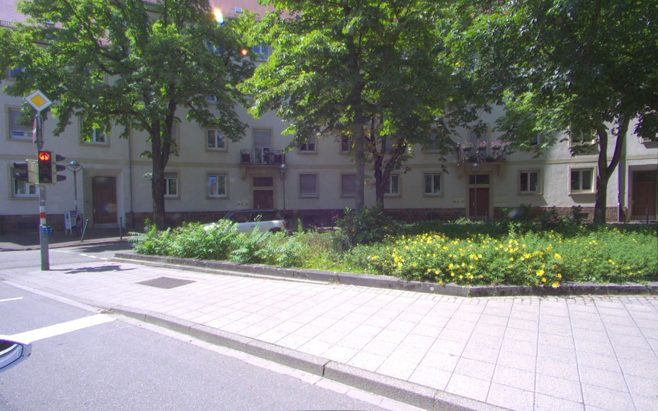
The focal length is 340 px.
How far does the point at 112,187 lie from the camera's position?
20699 millimetres

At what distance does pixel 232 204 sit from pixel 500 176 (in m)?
18.5

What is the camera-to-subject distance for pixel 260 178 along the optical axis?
23.6m

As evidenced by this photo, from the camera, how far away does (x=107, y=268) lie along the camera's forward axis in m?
8.70

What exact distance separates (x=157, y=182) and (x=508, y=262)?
57.9 ft

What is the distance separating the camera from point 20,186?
718 inches

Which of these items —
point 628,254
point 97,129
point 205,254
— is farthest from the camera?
point 97,129

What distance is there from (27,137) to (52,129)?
3.97 feet

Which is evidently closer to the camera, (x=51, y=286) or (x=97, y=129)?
(x=51, y=286)

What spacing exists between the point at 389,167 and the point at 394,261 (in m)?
15.0

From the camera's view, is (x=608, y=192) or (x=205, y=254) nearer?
(x=205, y=254)

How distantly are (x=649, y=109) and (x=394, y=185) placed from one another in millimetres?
16613

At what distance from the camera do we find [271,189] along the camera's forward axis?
23.5 meters

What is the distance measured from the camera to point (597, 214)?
1881 cm

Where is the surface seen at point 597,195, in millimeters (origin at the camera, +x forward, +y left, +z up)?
(18814, -14990, 905)

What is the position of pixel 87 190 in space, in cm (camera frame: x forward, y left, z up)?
(1971, 1415, 120)

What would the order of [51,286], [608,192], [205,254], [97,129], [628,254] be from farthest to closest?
1. [608,192]
2. [97,129]
3. [205,254]
4. [51,286]
5. [628,254]

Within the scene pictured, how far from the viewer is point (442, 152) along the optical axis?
2099 cm

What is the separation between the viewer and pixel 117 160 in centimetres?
2019

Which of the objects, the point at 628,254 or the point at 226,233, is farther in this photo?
the point at 226,233

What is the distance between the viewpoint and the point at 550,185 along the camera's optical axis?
22497mm

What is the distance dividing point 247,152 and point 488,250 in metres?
19.9

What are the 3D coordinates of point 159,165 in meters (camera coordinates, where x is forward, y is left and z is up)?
(17.85, 8.99, 2.35)
